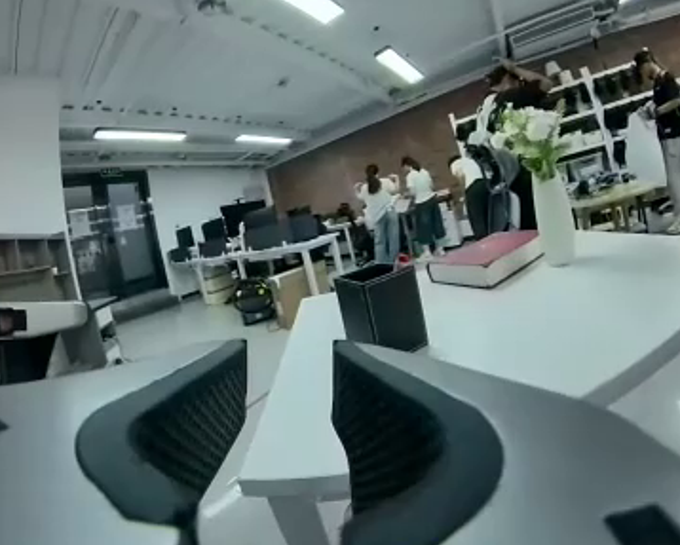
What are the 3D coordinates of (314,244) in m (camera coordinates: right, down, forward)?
(-0.248, -0.274, 2.817)

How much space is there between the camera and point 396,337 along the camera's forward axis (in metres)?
0.399

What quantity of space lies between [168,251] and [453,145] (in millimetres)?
5030

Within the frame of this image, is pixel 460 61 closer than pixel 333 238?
No

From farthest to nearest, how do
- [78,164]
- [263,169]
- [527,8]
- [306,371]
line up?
[263,169] → [78,164] → [527,8] → [306,371]

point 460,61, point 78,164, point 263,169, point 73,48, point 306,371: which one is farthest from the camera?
point 263,169

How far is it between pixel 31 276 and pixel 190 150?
3.325 meters

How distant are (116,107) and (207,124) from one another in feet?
4.644

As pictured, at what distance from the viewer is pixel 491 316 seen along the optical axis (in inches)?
18.04

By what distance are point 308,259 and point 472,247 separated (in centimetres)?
218.4

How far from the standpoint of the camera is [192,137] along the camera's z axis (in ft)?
12.595

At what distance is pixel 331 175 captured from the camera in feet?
16.903

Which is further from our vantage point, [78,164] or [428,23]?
[78,164]

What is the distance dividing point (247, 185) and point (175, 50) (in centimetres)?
305.5

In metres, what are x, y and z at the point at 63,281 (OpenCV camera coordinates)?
(-2.144, 0.207, 1.686)

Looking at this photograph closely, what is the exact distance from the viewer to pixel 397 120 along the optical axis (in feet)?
14.590

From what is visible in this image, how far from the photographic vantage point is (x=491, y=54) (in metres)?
3.523

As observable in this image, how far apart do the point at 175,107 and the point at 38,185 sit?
210.3 cm

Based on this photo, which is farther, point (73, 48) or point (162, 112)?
point (162, 112)

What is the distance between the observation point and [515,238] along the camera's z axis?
26.85 inches

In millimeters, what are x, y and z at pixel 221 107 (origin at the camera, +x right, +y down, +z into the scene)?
(-1643, -2290, 3338)

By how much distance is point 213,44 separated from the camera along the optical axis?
6.516 ft

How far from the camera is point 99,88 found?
1.916 m
